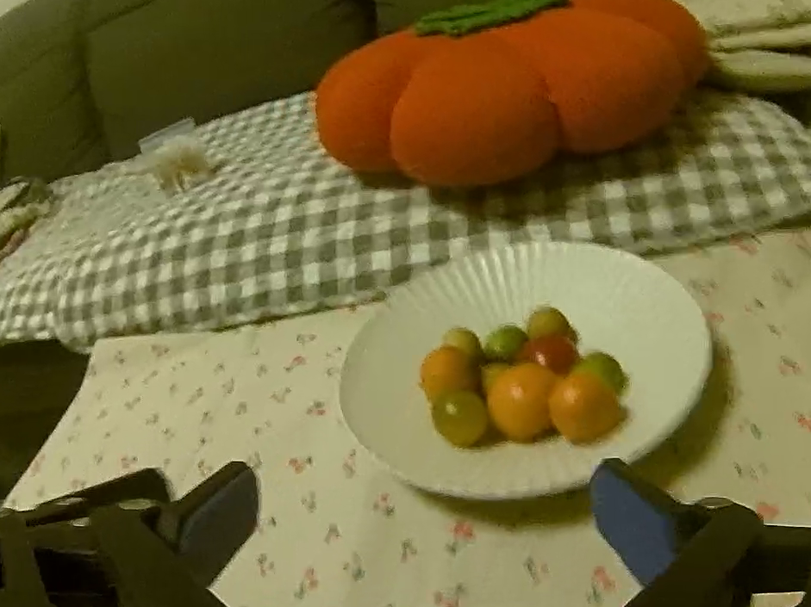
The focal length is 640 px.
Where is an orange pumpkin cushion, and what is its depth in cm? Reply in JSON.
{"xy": [471, 96], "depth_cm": 45.1}
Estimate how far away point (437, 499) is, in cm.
33.6
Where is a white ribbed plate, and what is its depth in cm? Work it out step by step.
Pixel: (624, 306)
Edges: (340, 398), (710, 342)
Apparent span = √((710 − 340)² + (398 − 342)²) = 374 px
Real span ≈ 20.9 cm
Distance from the camera = focal length × real span ÷ apparent span = 640 × 20.9 ÷ 374 = 35.8 cm
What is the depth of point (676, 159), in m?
0.47
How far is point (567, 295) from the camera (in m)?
0.41
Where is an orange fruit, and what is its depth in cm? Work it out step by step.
Pixel: (519, 399)
Edges: (514, 440), (527, 364)
Apparent span = √((527 − 514)² + (440 − 364)²) = 77 px
Real span ≈ 4.1 cm
Distance from the camera = focal length × real span ÷ apparent span = 640 × 4.1 ÷ 77 = 34.1 cm
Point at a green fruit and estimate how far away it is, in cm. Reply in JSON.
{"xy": [504, 340], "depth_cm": 38.8}
